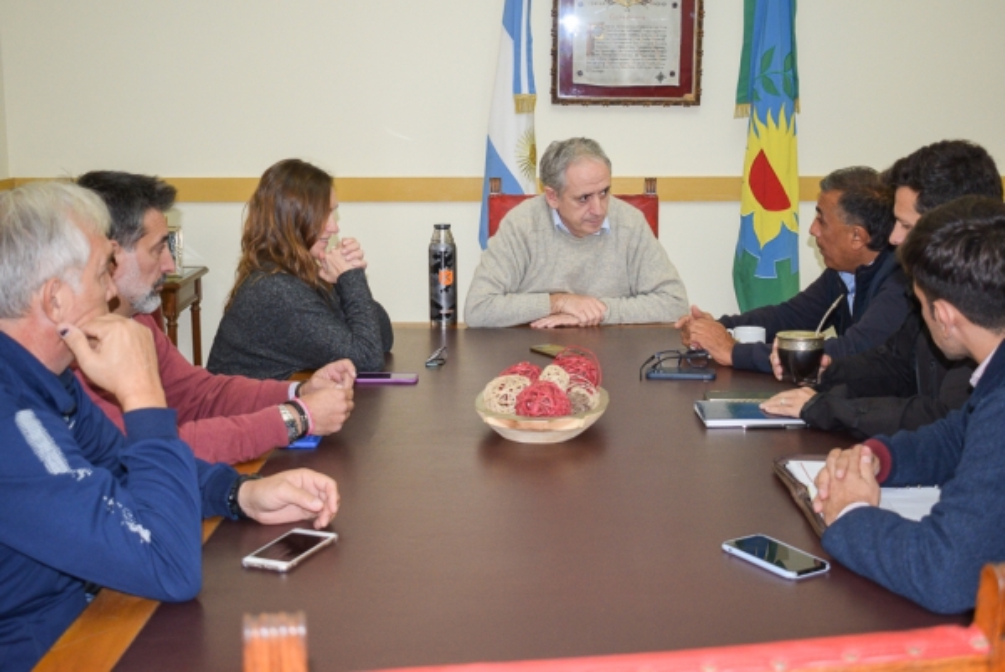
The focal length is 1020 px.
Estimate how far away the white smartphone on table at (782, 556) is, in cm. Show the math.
Edge pixels: (722, 544), (830, 568)
Physical span parallel to the image plane ~ 14.0 cm
Span in the image = sqrt((830 - 722)**2 + (568 - 544)**2) = 111 px
Distance = focal length * physical span / span in the image = 1020 * 14.0 / 111 = 128.6 cm
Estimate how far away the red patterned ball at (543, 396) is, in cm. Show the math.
Edge pixels: (515, 404), (571, 404)
Physical span parallel to the image plane ~ 9.8 cm
Span in the image = 571 - 515 = 56 px
Distance = focal length * physical span / span in the image = 1020 * 9.8 / 56 = 178.5 cm
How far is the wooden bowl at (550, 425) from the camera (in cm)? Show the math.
Edge pixels: (475, 409), (607, 406)
Physical span parallel to the image plane ~ 23.1 cm
Span in the image = sqrt((607 - 475)**2 + (409 - 406)**2) = 132 px
Distance = focal length * physical span / span in the image = 1020 * 23.1 / 132 = 178.5 cm
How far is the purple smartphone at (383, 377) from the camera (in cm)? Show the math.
Edge pixels: (355, 378), (418, 378)
Physical span parallel to the image plane ~ 14.1 cm
Span in the image = 418 - 355 = 63 px
Distance = focal length * physical span / span in the image = 1020 * 14.1 / 63 = 228.3 cm
